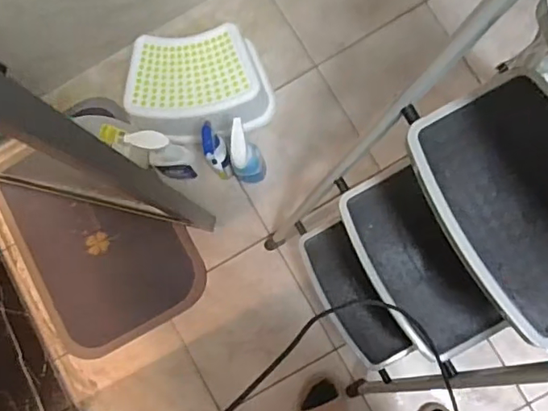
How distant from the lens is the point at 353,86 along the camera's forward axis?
1.31 meters

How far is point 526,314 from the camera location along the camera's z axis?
0.61m

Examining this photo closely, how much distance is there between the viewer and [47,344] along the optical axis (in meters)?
1.32

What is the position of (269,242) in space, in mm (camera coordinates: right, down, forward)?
(-11, 89, 1283)

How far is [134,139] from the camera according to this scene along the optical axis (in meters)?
1.12

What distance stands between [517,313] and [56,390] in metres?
1.10

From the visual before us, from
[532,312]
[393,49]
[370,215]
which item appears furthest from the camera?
[393,49]

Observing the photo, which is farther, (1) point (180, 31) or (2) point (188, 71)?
(1) point (180, 31)

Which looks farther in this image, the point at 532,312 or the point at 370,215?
the point at 370,215

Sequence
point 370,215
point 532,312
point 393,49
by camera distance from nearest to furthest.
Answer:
point 532,312, point 370,215, point 393,49

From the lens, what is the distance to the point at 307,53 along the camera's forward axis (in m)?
1.35

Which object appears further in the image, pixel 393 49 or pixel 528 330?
pixel 393 49

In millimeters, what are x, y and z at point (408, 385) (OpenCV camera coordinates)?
(289, 389, 1173)

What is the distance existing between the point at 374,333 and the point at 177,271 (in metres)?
0.52

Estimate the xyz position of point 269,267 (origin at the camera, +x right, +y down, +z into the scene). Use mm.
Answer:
(-11, 149, 1295)

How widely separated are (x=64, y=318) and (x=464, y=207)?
1.05 meters

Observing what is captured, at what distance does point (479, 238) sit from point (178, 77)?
2.752 ft

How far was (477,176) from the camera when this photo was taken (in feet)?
2.12

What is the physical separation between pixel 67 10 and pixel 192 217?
1.698ft

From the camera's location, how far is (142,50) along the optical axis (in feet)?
4.16

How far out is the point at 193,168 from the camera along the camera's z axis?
4.220 feet

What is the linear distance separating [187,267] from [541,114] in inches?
34.98

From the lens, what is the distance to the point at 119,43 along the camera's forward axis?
1.34 meters
